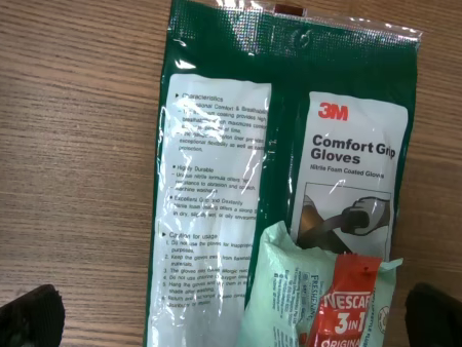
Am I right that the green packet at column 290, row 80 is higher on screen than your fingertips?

Yes.

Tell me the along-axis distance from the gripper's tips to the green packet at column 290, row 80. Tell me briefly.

That'd be 11 centimetres.

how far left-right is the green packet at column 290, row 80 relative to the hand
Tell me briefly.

From here, 3 centimetres to the right.

